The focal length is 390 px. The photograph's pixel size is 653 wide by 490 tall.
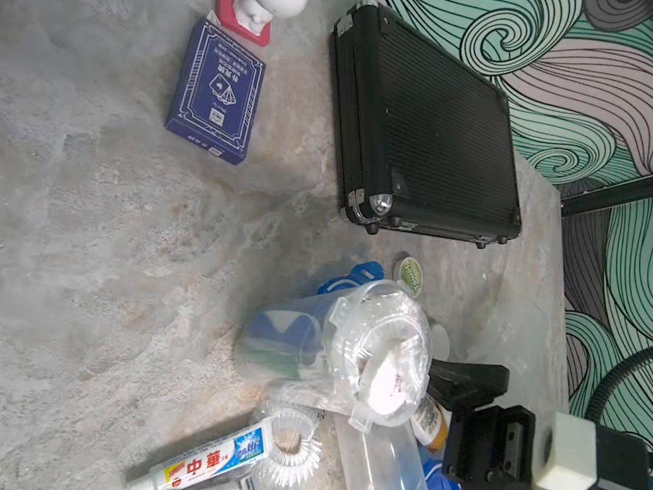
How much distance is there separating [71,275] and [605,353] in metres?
0.904

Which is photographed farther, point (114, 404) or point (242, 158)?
point (242, 158)

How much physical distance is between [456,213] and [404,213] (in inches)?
3.52

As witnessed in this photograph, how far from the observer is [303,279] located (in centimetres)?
37.1

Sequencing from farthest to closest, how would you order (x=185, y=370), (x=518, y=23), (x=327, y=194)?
(x=518, y=23) > (x=327, y=194) > (x=185, y=370)

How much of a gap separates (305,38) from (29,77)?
9.74 inches

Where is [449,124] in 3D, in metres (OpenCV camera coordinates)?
(0.144, -0.129, 0.464)

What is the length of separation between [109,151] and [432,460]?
0.409 meters

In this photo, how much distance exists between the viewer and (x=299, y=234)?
37.6cm

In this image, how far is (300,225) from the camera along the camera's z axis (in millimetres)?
380

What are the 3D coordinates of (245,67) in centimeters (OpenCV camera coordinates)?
(-6.7, -13.8, 34.9)

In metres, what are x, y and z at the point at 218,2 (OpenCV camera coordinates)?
(-0.092, -0.193, 0.360)

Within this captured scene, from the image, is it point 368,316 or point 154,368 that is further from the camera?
point 154,368

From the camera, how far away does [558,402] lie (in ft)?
2.241

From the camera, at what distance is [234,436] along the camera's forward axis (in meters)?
0.293

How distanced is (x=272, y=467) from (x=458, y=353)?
0.290m

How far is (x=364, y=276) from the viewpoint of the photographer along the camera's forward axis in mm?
397

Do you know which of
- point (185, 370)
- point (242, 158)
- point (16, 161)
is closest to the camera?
point (16, 161)

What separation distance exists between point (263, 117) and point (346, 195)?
104 mm

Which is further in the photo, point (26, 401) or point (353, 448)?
point (353, 448)

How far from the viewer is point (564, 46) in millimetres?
525

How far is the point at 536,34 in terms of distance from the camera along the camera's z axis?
0.516 metres

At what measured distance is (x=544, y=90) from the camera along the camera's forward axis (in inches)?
23.44
